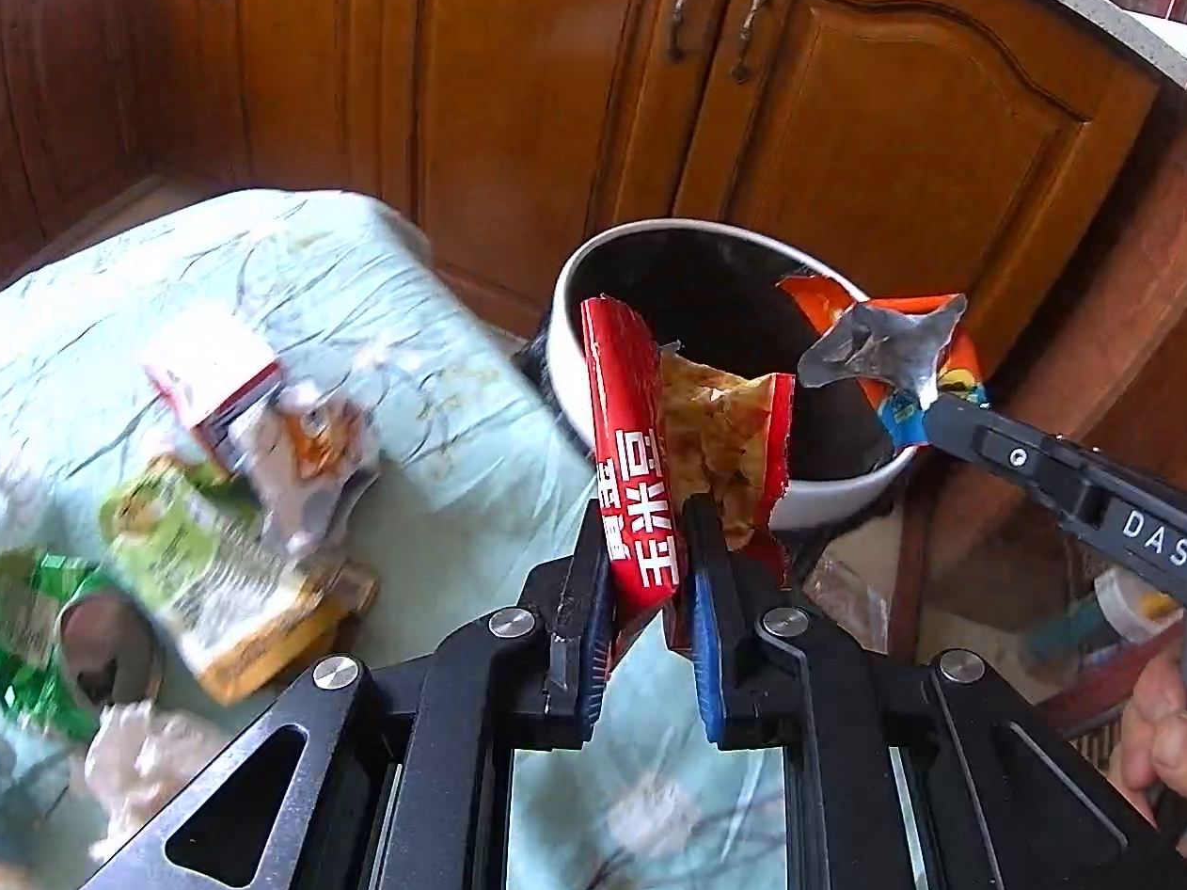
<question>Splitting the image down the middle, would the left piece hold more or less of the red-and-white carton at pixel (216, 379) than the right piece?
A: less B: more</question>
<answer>B</answer>
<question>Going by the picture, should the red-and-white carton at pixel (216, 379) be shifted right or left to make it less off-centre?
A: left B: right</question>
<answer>B</answer>
